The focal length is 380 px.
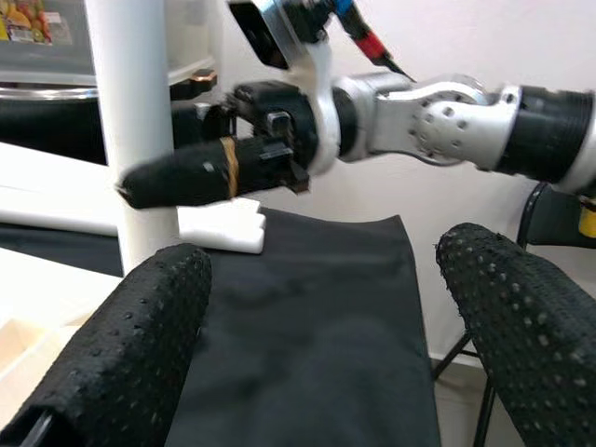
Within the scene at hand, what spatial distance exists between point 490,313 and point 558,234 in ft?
3.067

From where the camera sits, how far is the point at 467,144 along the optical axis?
247mm

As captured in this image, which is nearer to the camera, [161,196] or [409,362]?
[161,196]

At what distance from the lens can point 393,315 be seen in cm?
36.3

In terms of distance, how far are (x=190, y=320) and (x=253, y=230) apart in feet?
1.121

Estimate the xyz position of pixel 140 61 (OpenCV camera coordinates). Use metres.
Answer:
(-0.080, -0.083, 0.198)

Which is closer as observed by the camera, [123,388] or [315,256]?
[123,388]

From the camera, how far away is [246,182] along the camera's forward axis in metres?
0.206

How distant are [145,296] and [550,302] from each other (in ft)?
0.243

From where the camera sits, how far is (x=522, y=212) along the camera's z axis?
2.768 ft

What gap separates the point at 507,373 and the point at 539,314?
0.049ft

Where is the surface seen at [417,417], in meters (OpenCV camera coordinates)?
(0.088, 0.140, 0.271)

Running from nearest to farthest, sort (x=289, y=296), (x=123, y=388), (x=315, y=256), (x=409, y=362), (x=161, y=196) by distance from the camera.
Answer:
(x=123, y=388) < (x=161, y=196) < (x=409, y=362) < (x=289, y=296) < (x=315, y=256)

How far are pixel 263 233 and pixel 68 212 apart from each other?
20.9 centimetres

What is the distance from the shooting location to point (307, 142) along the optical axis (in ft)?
0.752

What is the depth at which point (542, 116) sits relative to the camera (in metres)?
0.227

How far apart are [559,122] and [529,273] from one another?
0.199 m

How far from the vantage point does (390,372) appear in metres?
0.302

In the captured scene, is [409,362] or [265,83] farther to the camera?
[409,362]

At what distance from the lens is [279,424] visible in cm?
25.5

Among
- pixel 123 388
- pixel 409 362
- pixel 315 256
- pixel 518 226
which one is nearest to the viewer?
pixel 123 388

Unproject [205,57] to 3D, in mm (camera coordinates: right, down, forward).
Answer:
(-176, -323, 749)

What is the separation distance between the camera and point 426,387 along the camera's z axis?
0.295 m
